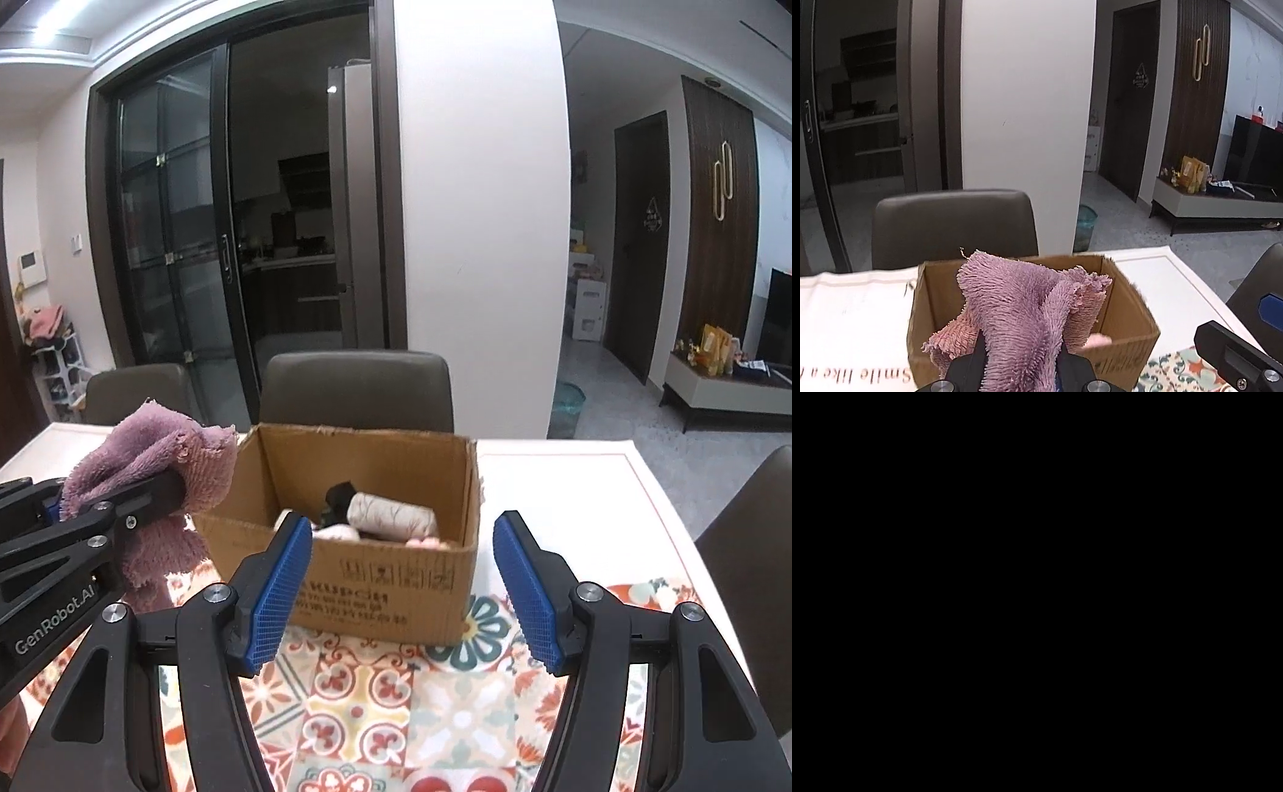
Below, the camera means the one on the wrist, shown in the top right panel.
Operator: depth from camera for pixel column 984, row 289
No need to be exact. Use a full sentence.
Robot: The range from the camera to pixel column 984, row 289 is 0.1 m.
Operator: Looking at this photo, what's the depth of pixel column 1103, row 232? No need to be exact. Use a full sentence.
Robot: The estimated depth of pixel column 1103, row 232 from the camera is 2.3 m.
Operator: what is distance of pixel column 879, row 348 to the camera
No need to be exact. Use a full sentence.
Robot: From the lens, pixel column 879, row 348 is about 0.4 m away.
Operator: Could you work out the distance between pixel column 879, row 348 and the towel at column 1023, row 354? No need to be exact. Use a full sentence.
Robot: The distance from pixel column 879, row 348 to the towel at column 1023, row 354 is 0.4 m.
Operator: Is the distance from the camera to pixel column 863, row 45 greater than the distance to pixel column 1004, row 329?
Robot: yep
